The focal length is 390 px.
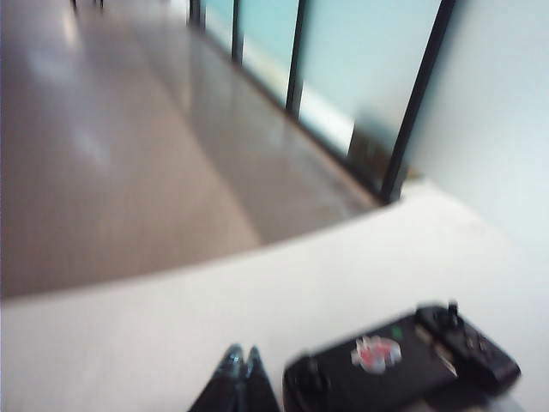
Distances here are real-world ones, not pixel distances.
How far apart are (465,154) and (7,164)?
77.90 inches

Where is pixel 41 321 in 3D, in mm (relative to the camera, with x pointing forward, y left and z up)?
(397, 244, -116)

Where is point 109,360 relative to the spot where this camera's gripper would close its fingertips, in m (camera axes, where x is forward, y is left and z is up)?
(0.277, 0.155, -0.108)

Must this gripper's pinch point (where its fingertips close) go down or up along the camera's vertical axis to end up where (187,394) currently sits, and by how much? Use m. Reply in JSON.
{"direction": "down", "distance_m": 0.132}

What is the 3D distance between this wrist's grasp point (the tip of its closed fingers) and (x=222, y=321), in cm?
34.4

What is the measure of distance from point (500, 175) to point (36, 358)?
137.6cm

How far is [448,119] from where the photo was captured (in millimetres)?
1473

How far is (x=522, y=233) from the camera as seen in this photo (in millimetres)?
1281

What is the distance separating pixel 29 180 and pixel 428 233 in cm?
177.3

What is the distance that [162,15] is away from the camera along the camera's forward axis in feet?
13.337

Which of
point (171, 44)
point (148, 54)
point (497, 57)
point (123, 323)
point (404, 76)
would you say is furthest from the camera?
point (171, 44)

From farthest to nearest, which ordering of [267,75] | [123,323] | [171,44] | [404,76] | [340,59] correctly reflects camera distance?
[171,44] → [267,75] → [340,59] → [404,76] → [123,323]

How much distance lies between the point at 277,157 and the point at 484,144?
1087 millimetres

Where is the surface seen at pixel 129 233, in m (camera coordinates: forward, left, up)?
(1.558, 0.605, -0.103)

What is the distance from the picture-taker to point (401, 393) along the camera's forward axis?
13.77 inches

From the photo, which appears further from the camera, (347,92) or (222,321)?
(347,92)

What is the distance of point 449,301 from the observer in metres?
0.485

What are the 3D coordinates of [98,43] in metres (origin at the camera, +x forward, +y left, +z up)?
(3.215, 1.507, 1.345)

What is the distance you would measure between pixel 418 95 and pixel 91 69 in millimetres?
2326

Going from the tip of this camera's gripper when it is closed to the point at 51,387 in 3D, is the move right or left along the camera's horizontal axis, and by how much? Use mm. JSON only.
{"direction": "left", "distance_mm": 195}

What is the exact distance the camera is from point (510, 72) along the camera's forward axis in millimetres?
1220

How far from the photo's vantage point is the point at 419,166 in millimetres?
1661

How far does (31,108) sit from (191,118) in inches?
35.36

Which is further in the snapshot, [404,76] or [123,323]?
[404,76]

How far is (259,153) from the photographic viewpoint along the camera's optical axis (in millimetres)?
2171

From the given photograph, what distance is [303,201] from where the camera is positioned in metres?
1.860

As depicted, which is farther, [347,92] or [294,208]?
[347,92]
